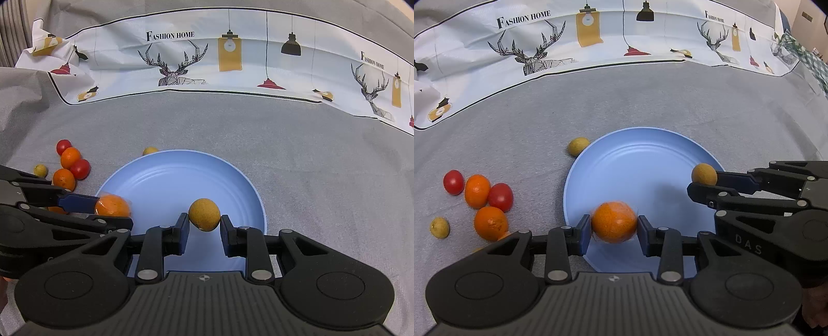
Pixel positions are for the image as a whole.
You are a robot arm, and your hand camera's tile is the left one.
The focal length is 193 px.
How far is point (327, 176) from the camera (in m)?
0.251
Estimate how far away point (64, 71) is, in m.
0.358
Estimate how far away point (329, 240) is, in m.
0.189
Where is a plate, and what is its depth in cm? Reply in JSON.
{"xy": [181, 178], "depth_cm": 25.0}
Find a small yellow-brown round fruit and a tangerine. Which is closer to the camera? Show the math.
Small yellow-brown round fruit: at (204, 213), depth ≈ 13.6 cm
Tangerine: at (112, 205), depth ≈ 17.2 cm
Comparison: 13.6 < 17.2
Closer to the camera: small yellow-brown round fruit
